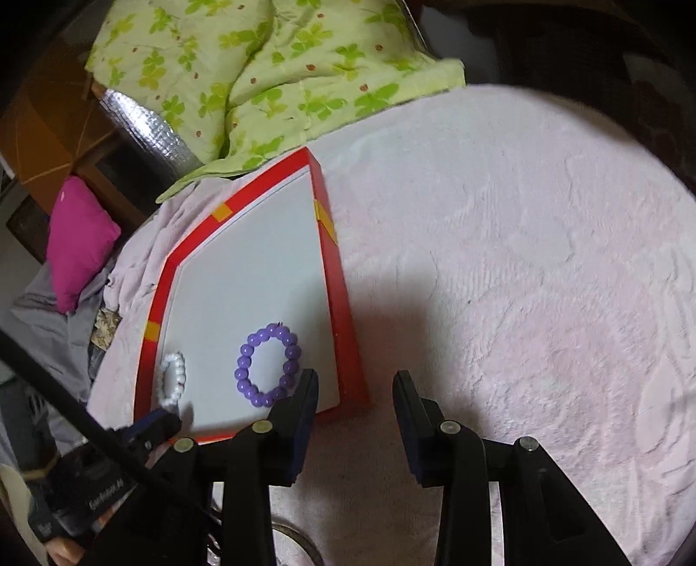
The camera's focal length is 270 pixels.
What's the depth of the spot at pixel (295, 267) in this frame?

8.3in

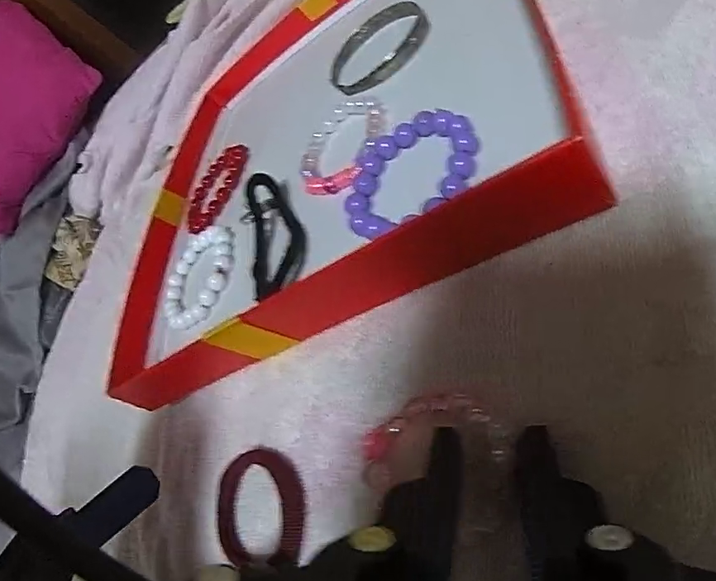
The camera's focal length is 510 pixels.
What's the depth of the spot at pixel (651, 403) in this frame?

3.9in

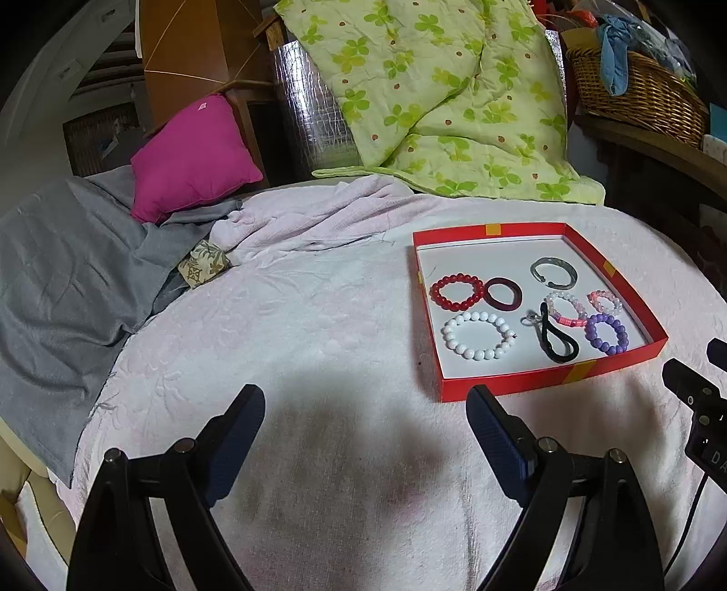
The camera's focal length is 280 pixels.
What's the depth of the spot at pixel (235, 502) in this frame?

6.6in

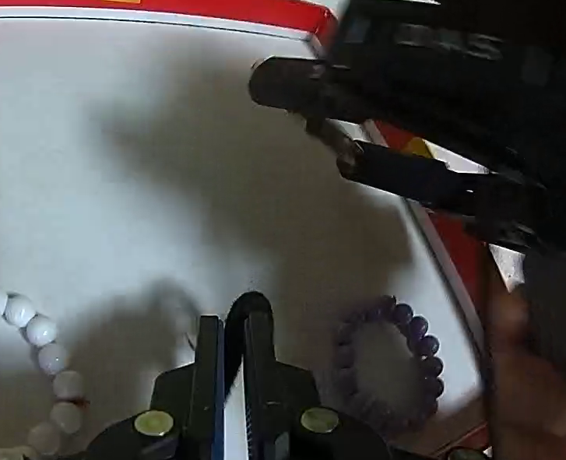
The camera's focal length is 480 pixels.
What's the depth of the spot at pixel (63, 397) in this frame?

4.8in

